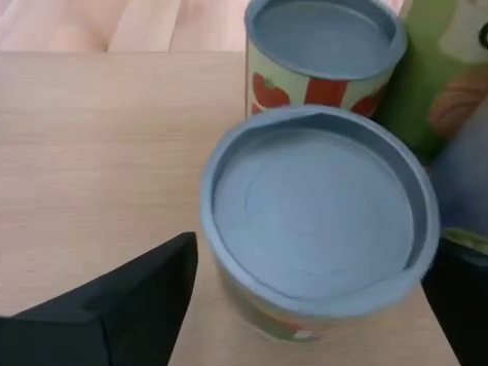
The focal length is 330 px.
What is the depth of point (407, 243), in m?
0.09
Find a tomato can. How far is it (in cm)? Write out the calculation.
Location: (323, 51)
Endpoints: (247, 58), (402, 58)
Size in the image = 402 - 247 = 155 px
Real size ≈ 5.9 cm
Depth = focal length * real size / size in the image = 330 * 5.9 / 155 = 12.6 cm
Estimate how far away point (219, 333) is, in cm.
12.5
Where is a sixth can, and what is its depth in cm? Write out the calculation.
Location: (317, 221)
Endpoints: (274, 109), (362, 315)
Size in the image = sqrt((362 - 274)^2 + (315 - 109)^2) = 224 px
Real size ≈ 5.9 cm
Depth = focal length * real size / size in the image = 330 * 5.9 / 224 = 8.7 cm
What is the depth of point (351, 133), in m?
0.10
